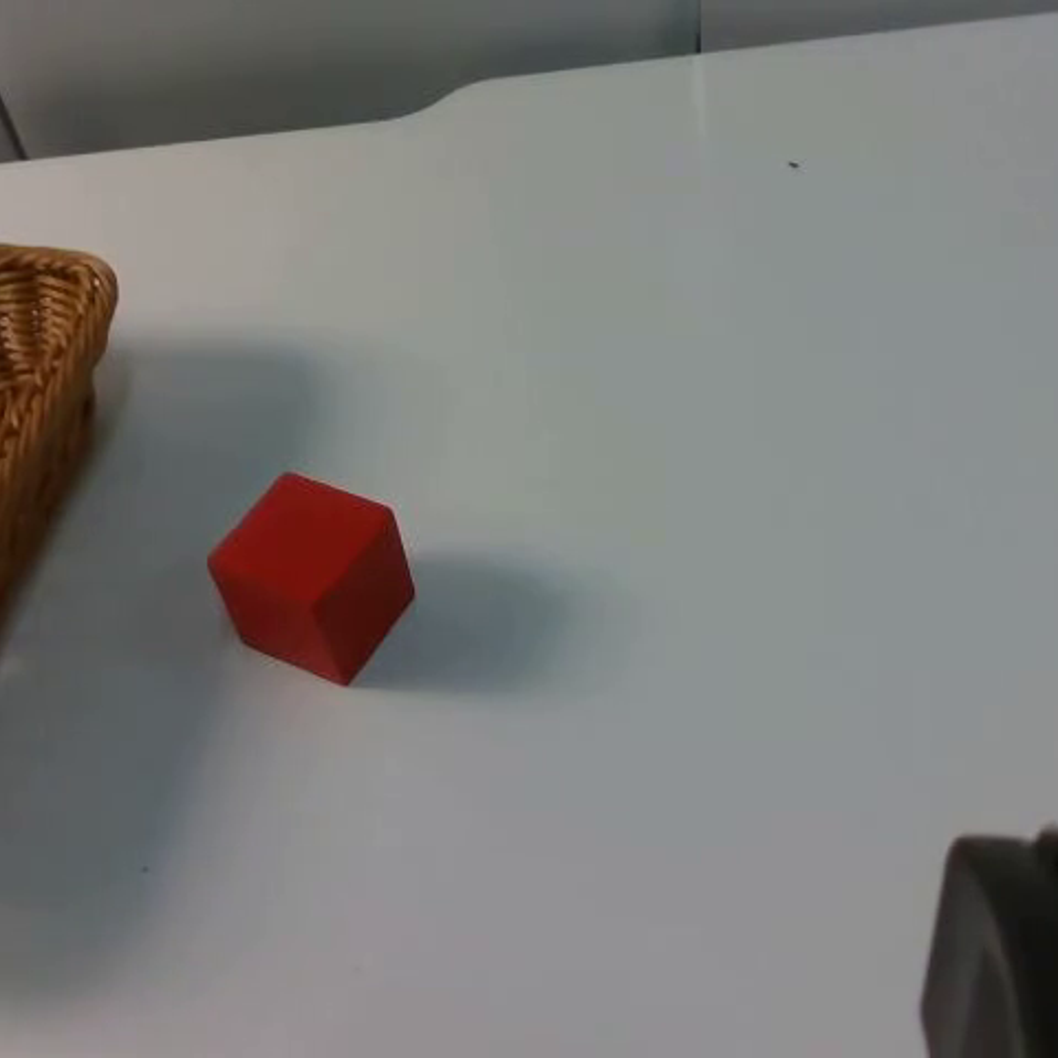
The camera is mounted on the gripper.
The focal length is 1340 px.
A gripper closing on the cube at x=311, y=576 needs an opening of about 3 inches.
